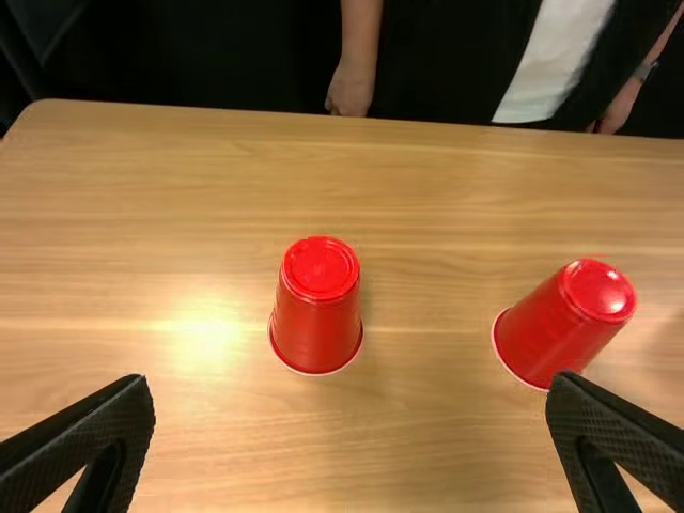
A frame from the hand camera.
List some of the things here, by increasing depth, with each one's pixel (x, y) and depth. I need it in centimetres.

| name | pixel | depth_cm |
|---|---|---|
| red plastic cup | [315, 326] | 33.7 |
| red plastic cup | [571, 316] | 34.0 |

